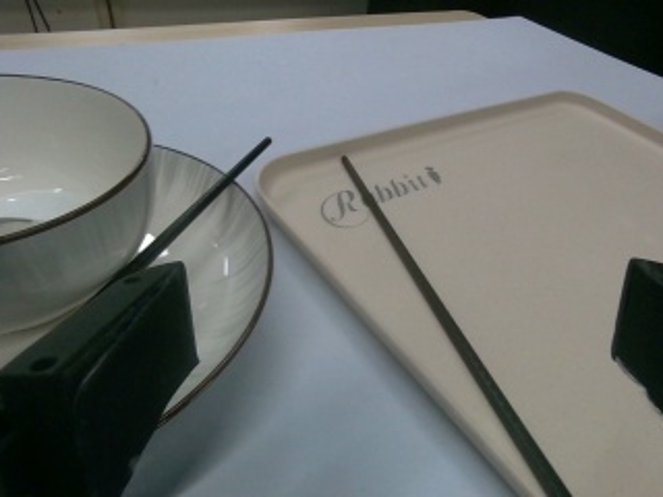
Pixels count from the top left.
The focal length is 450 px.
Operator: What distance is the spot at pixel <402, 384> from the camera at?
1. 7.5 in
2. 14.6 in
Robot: 1.
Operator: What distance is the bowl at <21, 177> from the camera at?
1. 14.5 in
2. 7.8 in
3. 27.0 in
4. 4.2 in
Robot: 2.
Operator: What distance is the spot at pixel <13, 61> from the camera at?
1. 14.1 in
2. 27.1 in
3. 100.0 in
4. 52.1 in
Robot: 1.
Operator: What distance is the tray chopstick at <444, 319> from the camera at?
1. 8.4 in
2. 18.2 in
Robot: 1.
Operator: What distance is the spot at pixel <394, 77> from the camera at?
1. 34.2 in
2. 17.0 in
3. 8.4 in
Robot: 2.
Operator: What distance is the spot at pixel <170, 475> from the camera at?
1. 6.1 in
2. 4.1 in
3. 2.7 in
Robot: 1.
